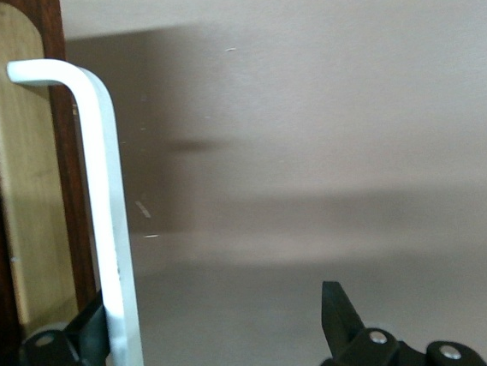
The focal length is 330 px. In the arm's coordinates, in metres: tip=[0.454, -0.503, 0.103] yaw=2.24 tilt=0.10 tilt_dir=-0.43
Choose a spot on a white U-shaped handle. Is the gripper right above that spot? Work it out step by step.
White U-shaped handle: at (40, 72)
Where the gripper would land: (245, 221)
Offset right in the image ≈ -0.058 m
Offset up in the image ≈ 0.102 m
Image right, in the arm's axes = (cos(yaw), sin(yaw)) = (cos(2.24), sin(2.24)) = (-0.620, 0.784)
Image up, in the arm's axes = (-sin(yaw), cos(yaw)) = (-0.784, -0.620)
Move = offset right × image right + offset up × image up = -0.058 × (-0.620, 0.784) + 0.102 × (-0.784, -0.620) = (-0.044, -0.109) m
Goal = tip + move = (0.454, -0.503) + (-0.044, -0.109) = (0.410, -0.612) m
Distance to move = √((-0.044)² + (-0.109)²) = 0.118 m
Lined up (within 0.02 m)? 0.118 ≥ 0.02, so no
